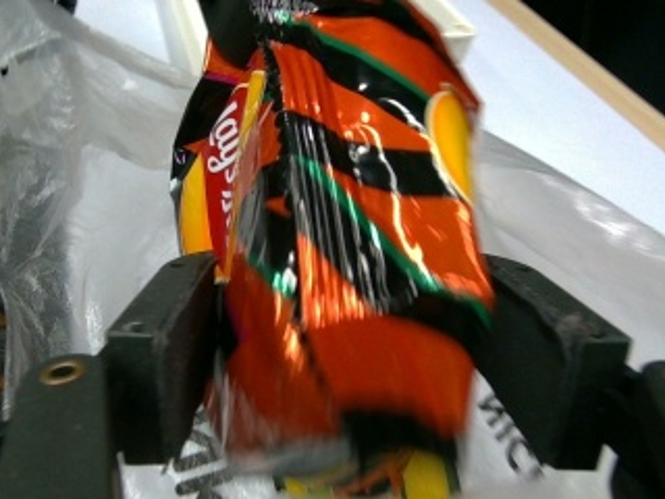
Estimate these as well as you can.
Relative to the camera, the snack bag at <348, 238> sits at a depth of 3.0 in.
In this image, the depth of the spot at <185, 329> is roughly 2.9 in.
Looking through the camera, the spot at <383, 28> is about 3.5 in away.
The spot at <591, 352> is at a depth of 2.8 in.
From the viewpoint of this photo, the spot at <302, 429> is 2.7 in away.
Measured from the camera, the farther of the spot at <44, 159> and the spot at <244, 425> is the spot at <44, 159>.
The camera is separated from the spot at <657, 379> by 2.6 in.
